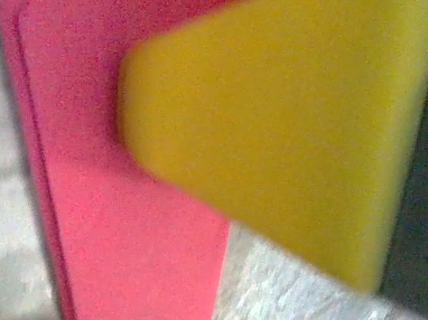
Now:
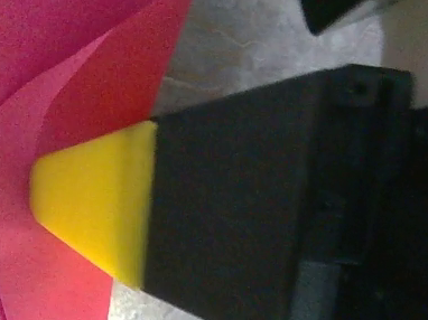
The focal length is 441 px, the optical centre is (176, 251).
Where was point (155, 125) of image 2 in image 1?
moved
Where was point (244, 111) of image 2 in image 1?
moved
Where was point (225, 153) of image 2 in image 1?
out of view
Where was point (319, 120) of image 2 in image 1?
out of view
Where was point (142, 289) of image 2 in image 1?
[372, 288]
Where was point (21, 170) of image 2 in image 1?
[104, 68]
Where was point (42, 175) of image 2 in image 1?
[148, 71]
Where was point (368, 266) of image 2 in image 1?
out of view
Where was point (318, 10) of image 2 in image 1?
out of view
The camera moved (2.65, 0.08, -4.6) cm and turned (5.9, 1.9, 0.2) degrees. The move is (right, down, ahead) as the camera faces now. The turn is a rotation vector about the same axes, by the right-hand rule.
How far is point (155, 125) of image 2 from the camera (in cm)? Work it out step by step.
Match in image 1: it moved, so can't triangulate
Depth ≈ 8.6 cm
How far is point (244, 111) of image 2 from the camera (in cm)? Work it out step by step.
Match in image 1: it moved, so can't triangulate
Depth ≈ 8.2 cm
